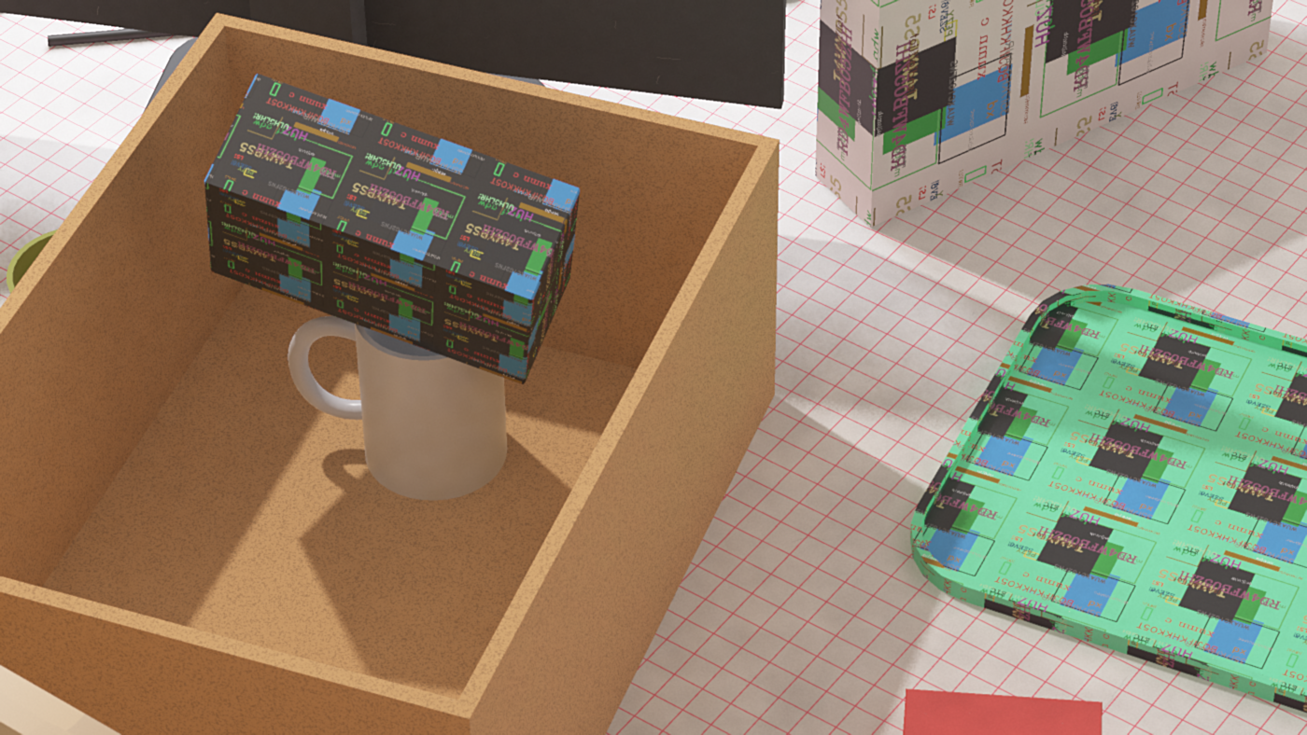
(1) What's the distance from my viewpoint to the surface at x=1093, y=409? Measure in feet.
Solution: About 6.4 feet
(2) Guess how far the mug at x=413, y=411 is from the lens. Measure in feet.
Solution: About 6.1 feet
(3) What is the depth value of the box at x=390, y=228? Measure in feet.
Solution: About 5.8 feet
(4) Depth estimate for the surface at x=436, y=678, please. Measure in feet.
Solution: About 5.9 feet
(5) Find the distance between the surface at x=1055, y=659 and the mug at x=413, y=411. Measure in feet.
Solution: About 1.1 feet
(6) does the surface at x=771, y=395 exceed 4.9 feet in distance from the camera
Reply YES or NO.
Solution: YES
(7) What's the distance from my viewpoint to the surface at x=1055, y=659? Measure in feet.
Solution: About 6.0 feet
